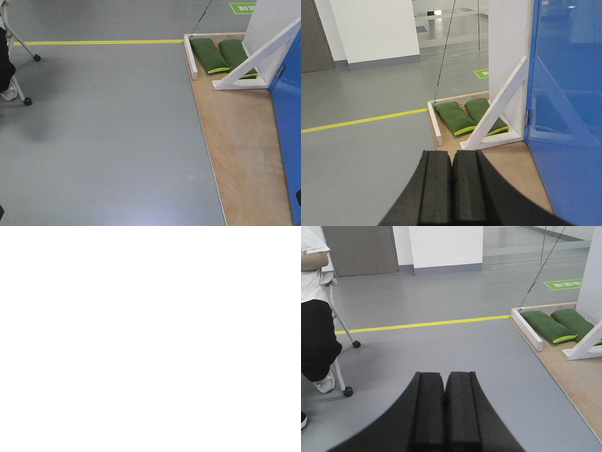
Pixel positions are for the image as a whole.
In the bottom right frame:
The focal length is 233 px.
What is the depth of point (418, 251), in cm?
316.2
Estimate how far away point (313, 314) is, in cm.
108.5
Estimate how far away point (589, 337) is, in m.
1.417
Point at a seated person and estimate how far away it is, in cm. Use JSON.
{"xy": [315, 320], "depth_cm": 108.6}
